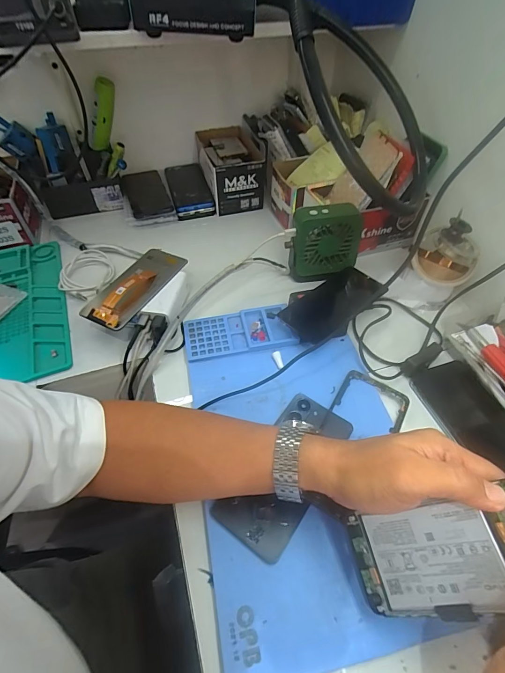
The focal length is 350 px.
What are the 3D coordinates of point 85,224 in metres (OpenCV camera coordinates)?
(-0.319, -0.213, 0.660)

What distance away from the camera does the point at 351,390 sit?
419mm

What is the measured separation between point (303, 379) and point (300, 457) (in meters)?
0.158

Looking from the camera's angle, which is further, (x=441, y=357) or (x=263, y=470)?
(x=441, y=357)

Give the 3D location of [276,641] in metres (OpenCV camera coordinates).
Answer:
(0.019, 0.241, 0.274)

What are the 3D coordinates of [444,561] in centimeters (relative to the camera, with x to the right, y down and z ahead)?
(13.6, 15.9, 24.4)

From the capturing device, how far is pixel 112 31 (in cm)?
44.1

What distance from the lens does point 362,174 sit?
1.541 ft

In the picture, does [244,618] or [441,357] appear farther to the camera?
[441,357]

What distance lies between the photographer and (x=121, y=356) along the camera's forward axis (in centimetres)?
44.9

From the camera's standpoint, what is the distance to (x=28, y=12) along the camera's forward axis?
0.374 metres

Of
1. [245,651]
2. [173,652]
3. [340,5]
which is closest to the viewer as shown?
[245,651]

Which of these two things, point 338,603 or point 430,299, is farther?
point 430,299

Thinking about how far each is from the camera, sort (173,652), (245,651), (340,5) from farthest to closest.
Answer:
(340,5)
(173,652)
(245,651)

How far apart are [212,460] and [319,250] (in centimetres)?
34.6

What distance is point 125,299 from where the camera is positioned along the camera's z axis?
1.504 ft

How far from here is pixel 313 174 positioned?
599 mm

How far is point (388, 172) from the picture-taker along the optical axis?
48.8 cm

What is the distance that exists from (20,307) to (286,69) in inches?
23.43

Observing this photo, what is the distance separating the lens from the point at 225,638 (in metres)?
0.275

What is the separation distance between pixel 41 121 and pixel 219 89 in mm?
323

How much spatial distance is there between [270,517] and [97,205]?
2.098ft

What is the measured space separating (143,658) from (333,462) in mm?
348
